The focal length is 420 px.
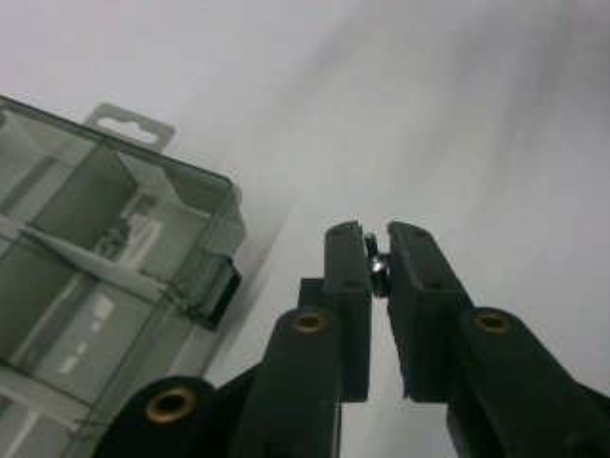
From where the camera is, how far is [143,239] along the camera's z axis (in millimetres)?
207

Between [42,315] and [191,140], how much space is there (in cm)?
11.1

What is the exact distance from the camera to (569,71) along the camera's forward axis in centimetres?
24.6

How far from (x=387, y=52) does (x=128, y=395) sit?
0.236 meters

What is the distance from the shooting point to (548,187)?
8.15 inches

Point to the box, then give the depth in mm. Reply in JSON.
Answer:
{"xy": [81, 287], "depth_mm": 197}

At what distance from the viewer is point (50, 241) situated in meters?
0.166

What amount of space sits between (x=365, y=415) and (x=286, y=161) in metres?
0.131

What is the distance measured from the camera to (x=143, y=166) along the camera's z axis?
0.193 m

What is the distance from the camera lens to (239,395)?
6.4cm

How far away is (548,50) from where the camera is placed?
0.256 meters

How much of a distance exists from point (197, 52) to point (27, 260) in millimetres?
164

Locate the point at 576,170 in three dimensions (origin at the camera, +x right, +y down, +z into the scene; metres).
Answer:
(0.147, -0.032, 0.211)

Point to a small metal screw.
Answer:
(374,268)

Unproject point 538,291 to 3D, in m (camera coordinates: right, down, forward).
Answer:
(0.108, 0.029, 0.182)

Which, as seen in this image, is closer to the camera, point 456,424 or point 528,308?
point 456,424

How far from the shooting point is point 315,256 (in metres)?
0.198

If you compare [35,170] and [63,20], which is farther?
[63,20]

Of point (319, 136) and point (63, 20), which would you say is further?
point (63, 20)
